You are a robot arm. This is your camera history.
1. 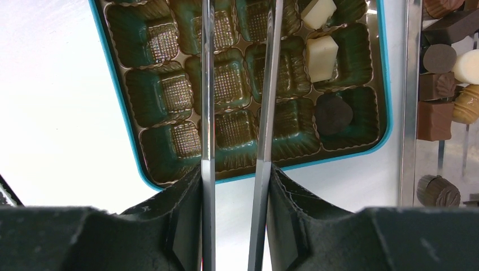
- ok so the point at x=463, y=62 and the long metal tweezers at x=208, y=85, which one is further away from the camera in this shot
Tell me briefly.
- Probably the point at x=463, y=62.
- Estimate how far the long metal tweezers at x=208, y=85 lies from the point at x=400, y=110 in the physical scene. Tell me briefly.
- It's about 198 millimeters.
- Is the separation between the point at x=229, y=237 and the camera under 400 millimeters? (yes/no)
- yes
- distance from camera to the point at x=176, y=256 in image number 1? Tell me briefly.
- I'd say 64 millimeters.
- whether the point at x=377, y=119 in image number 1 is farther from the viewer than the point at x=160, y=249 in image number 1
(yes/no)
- yes
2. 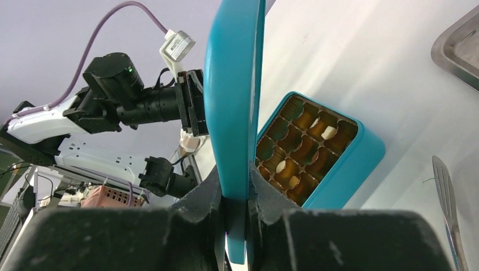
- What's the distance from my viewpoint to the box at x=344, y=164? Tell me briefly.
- Roughly 285 millimeters from the viewpoint.
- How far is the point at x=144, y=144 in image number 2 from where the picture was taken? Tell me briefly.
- I'd say 941 millimeters.
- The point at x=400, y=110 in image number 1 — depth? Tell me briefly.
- Approximately 223 millimeters.
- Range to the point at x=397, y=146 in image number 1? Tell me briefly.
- It's 229 millimeters away.
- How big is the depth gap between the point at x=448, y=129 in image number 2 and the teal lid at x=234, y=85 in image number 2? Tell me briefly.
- I'd say 200 millimeters.
